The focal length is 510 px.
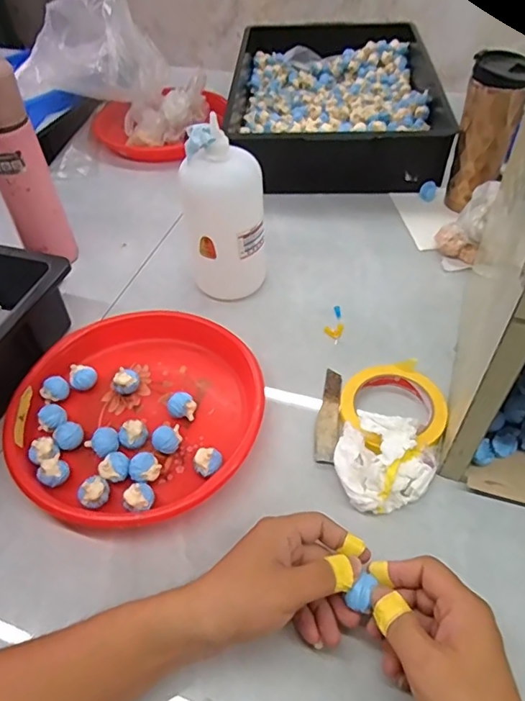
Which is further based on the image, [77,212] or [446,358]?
[77,212]

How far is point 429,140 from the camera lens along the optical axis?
72.5 centimetres

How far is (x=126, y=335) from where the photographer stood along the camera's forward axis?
591 mm

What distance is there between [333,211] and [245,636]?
0.614 metres

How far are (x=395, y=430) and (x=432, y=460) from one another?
0.043m

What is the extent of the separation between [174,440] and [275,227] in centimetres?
39.2

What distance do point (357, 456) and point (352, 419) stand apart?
4.3cm

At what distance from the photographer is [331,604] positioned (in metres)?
0.380

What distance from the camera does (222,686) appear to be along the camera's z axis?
377 mm

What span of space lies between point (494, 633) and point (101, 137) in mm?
941

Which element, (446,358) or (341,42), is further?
(341,42)

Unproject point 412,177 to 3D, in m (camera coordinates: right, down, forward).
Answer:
(0.227, -0.262, 0.773)

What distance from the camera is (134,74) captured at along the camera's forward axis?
33.12 inches

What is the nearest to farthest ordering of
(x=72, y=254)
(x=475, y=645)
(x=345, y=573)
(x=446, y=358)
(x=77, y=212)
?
1. (x=475, y=645)
2. (x=345, y=573)
3. (x=446, y=358)
4. (x=72, y=254)
5. (x=77, y=212)

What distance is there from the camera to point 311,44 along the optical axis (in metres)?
1.047

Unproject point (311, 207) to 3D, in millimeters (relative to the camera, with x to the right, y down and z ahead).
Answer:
(77, -222, 793)

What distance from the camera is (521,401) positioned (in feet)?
1.600

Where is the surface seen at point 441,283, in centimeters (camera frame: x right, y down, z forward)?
(23.0, -8.6, 65.7)

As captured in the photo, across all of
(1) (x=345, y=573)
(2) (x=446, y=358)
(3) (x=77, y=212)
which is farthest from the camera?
(3) (x=77, y=212)

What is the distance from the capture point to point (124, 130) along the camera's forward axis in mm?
947

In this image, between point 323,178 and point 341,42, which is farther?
point 341,42

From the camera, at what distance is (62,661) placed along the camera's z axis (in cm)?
33.4

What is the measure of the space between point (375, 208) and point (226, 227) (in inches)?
12.06
